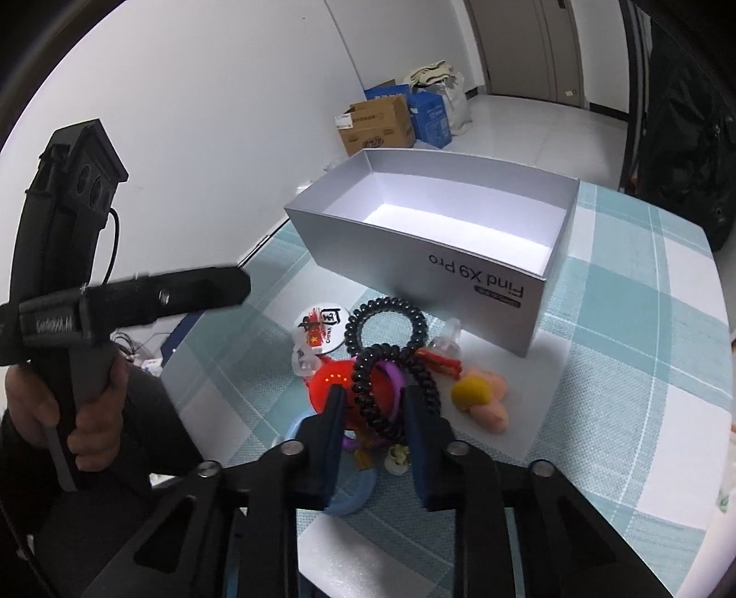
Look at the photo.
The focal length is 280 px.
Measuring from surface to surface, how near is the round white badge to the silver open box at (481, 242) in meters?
0.021
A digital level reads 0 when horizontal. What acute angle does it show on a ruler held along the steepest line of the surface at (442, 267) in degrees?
89
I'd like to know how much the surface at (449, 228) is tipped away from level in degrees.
2
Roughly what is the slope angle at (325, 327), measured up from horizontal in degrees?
8
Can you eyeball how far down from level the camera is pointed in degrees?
46
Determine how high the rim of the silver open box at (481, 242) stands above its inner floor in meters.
0.061
